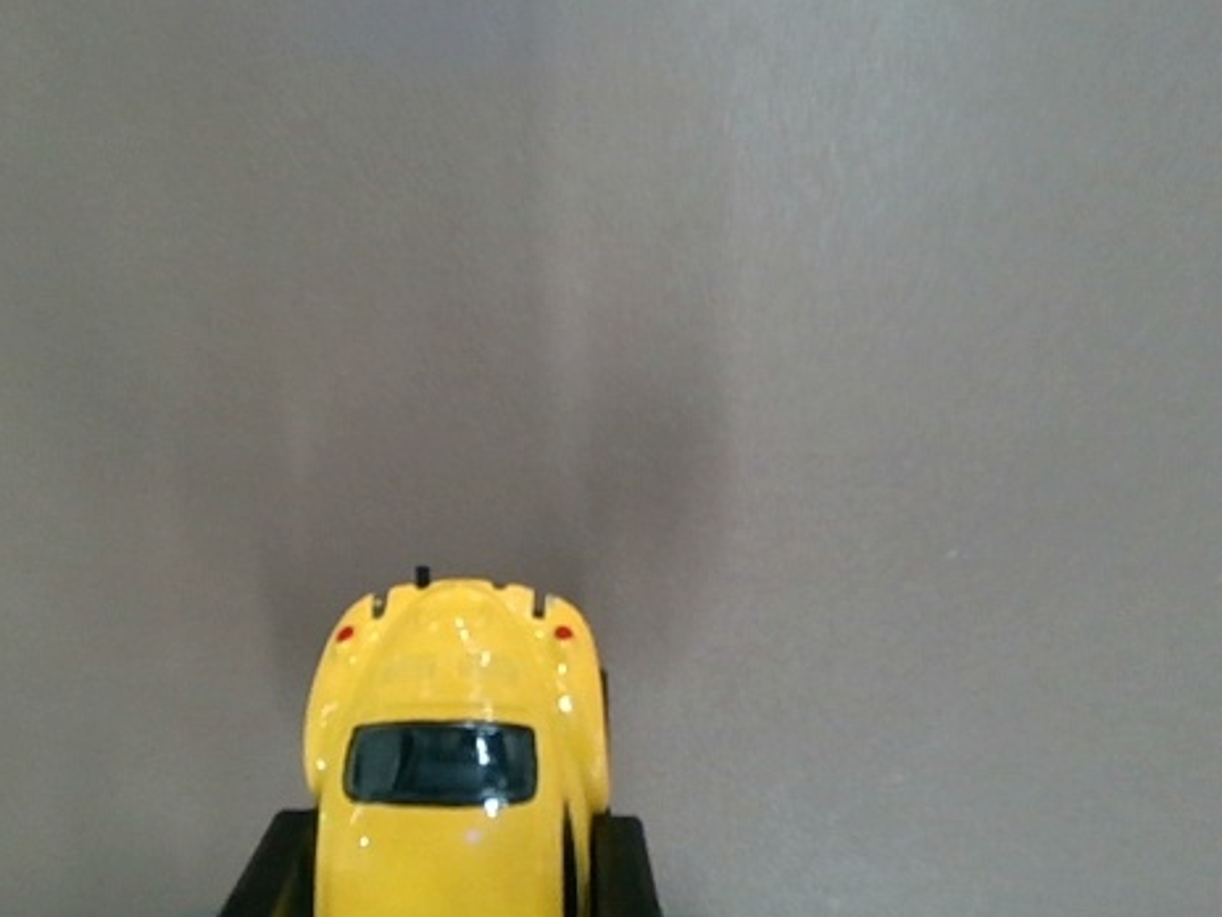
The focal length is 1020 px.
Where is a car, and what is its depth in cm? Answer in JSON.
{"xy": [456, 702], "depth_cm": 13.8}
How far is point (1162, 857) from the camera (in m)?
0.184
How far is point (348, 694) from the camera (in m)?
0.145
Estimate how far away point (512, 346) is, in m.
0.183
